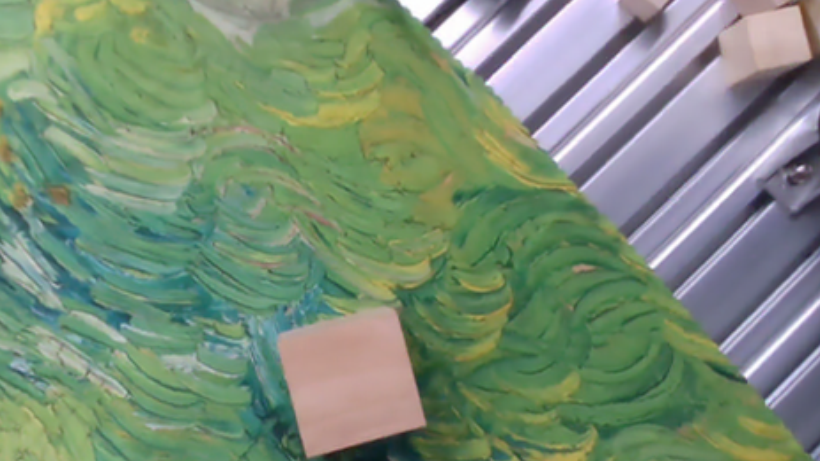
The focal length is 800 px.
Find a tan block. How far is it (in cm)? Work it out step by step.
Pixel: (765, 43)
Edges: (757, 14), (771, 74)
Apparent span = sqrt((771 - 757)^2 + (74 - 14)^2) = 62 px
Actual span: about 3.3 cm
Distance = focal length * actual span / apparent span = 800 * 3.3 / 62 = 42.6 cm
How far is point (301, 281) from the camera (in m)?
0.443
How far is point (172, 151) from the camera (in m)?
0.443
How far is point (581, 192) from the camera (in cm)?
45.0
